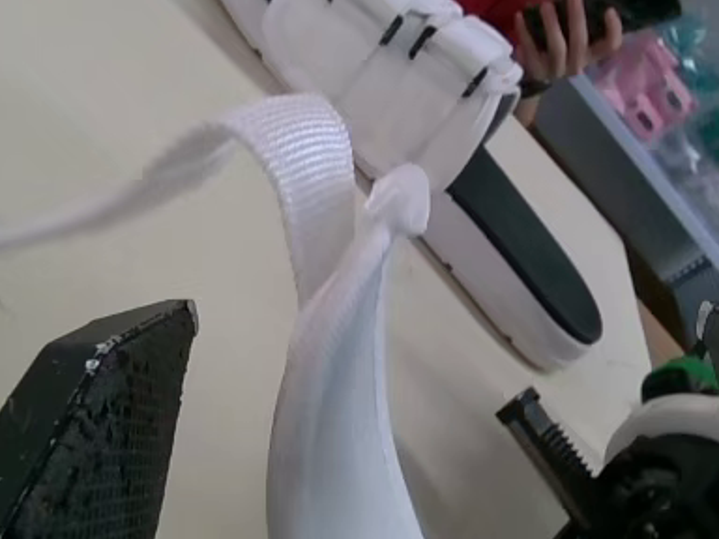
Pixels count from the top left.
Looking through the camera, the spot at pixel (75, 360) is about 0.073 metres away.
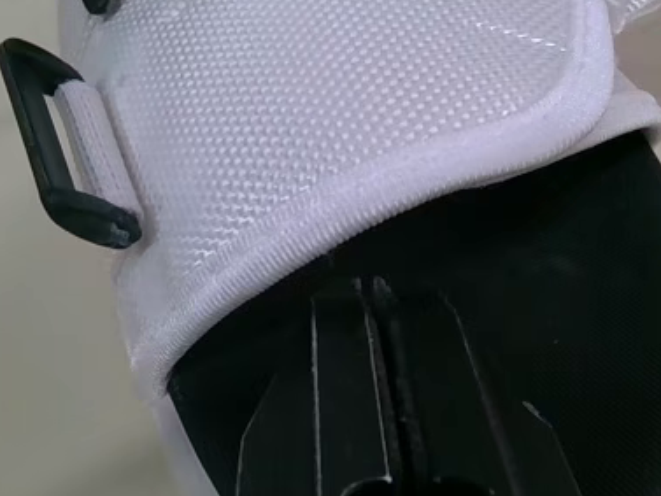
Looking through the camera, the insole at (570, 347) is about 0.097 metres away.
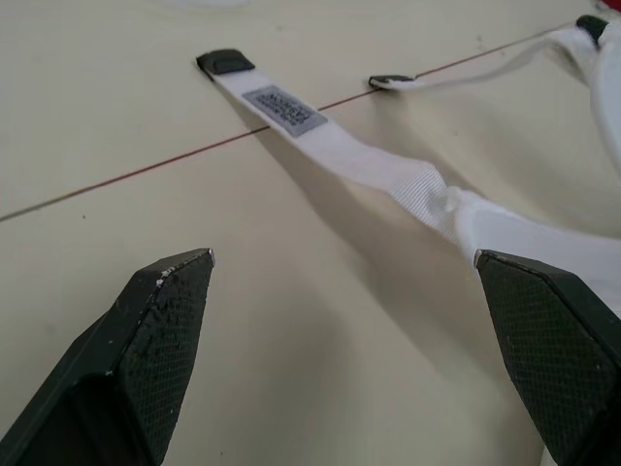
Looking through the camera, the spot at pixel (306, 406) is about 0.106 metres away.
